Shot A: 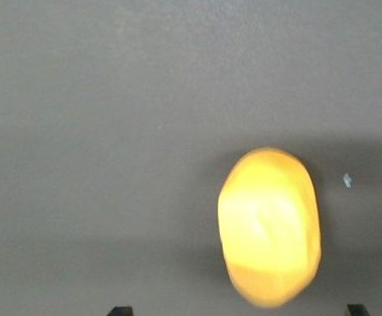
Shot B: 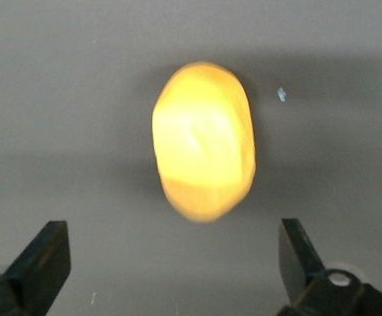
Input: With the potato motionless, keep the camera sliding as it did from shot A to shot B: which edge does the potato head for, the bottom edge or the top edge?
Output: the top edge
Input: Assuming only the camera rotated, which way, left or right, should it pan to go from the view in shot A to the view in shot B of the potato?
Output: right
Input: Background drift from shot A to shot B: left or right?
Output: left
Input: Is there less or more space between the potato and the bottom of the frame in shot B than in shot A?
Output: more
